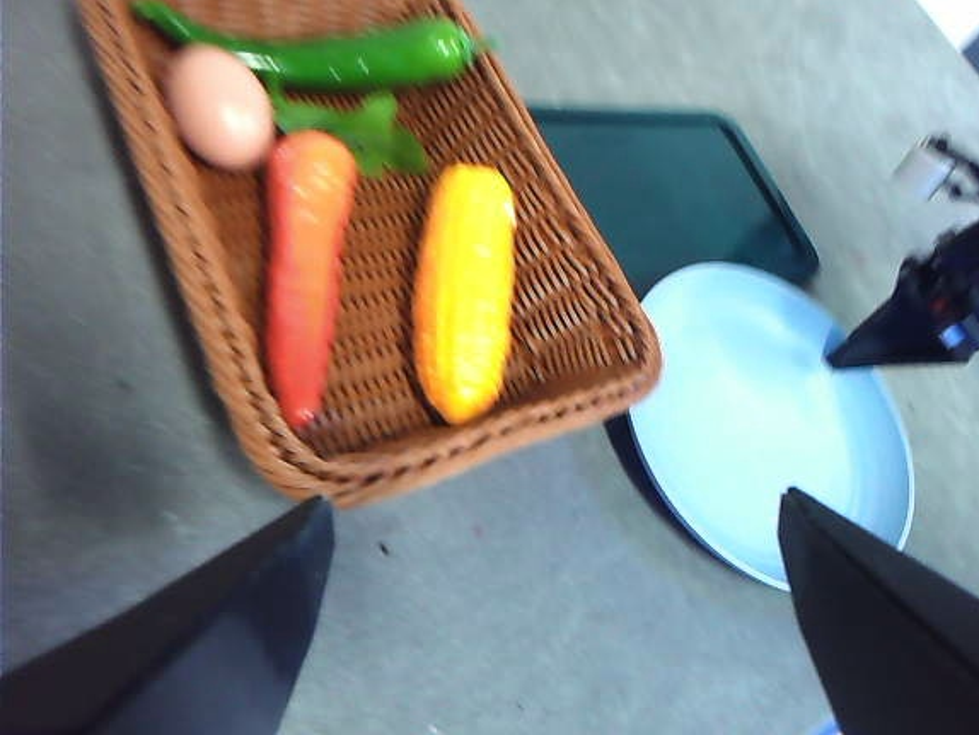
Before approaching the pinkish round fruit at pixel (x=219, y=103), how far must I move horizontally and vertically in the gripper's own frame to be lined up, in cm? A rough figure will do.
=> 15 to the left, 4 up
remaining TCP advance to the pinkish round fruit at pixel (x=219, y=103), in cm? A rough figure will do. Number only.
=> 25
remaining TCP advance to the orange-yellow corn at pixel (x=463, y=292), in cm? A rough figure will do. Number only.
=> 23
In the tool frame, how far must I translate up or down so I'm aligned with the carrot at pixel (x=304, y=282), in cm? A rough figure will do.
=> 3 down
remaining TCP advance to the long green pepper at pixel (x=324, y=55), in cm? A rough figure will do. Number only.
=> 32
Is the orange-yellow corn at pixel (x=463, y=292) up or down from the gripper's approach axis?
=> down
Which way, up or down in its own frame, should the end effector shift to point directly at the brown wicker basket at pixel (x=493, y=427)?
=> down
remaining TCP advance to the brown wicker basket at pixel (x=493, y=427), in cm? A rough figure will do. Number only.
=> 17
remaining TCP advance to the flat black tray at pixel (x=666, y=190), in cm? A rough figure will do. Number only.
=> 44
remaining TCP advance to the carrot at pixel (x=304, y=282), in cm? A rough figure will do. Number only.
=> 21
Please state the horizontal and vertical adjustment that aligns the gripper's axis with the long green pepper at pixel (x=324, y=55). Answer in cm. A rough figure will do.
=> 12 to the left, 6 up
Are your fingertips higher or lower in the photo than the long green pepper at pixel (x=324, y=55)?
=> lower
